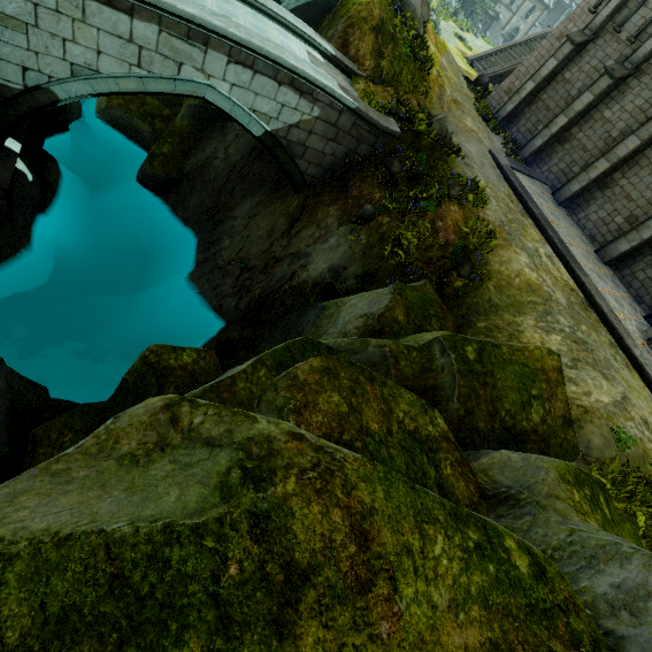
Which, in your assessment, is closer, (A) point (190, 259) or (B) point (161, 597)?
(B) point (161, 597)

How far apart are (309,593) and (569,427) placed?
7061 millimetres

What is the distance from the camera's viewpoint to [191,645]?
6.60 feet

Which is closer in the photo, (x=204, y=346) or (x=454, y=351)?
(x=454, y=351)

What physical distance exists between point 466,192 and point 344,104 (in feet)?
15.6

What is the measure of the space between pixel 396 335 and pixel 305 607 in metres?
6.58

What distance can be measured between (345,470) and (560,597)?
2101mm

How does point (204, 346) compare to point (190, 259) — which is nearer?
point (204, 346)

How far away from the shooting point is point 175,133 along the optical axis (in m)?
15.7

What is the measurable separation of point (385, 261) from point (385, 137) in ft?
13.8

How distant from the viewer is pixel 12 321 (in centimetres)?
1287

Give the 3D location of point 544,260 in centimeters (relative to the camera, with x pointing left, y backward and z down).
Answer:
(-735, -1239, -222)

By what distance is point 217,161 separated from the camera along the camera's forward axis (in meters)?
15.0

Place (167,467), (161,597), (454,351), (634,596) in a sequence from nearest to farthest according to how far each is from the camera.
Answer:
1. (161,597)
2. (167,467)
3. (634,596)
4. (454,351)

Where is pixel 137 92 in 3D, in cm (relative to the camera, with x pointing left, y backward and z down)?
(492, -939, -609)

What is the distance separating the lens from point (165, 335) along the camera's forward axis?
14448 millimetres

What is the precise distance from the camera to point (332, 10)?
14.2 metres

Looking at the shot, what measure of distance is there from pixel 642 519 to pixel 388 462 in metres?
5.68

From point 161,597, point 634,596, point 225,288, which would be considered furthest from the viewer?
point 225,288

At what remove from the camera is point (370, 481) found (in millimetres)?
3071

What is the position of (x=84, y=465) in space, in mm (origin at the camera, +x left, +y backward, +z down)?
(1981, -3034, 1137)

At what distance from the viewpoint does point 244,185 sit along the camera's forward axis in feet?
48.6

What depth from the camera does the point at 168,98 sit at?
656 inches
